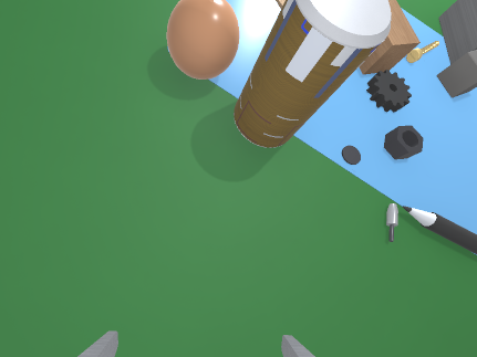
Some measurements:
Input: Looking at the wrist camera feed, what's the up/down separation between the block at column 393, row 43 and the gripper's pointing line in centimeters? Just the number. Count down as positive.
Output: -17.5
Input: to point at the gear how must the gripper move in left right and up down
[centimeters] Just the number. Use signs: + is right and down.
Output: +21.8, -13.1
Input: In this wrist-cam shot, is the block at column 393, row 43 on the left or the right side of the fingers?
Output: right
